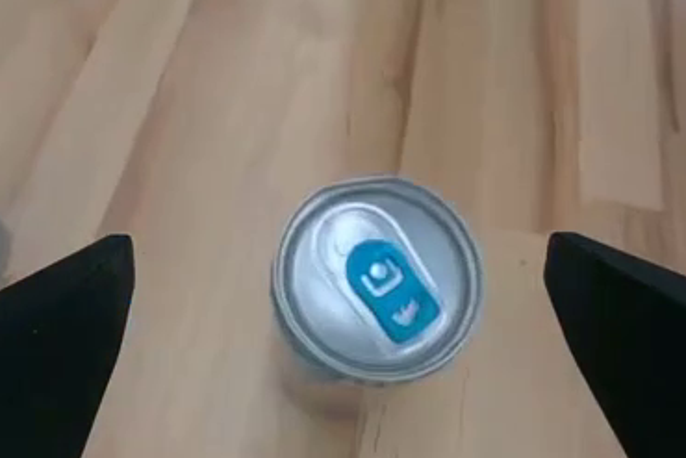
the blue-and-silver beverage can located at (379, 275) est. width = 5.1 cm
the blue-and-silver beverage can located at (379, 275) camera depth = 14.7 cm
